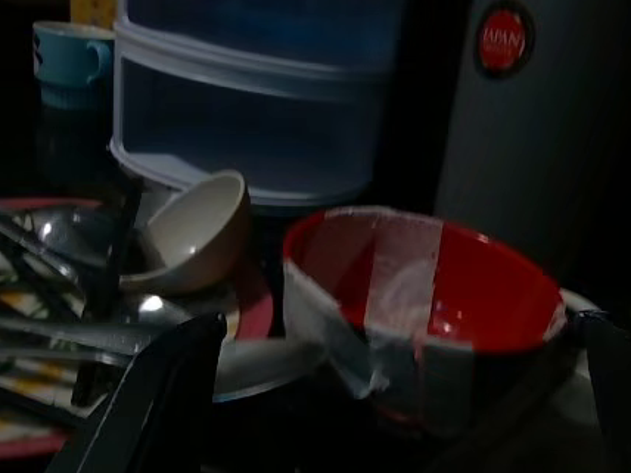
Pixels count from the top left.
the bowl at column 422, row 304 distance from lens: 32.2cm.
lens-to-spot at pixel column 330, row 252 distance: 30.2cm.
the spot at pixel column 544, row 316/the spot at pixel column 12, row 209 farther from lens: The spot at pixel column 12, row 209.
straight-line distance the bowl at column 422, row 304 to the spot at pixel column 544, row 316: 7.9cm.
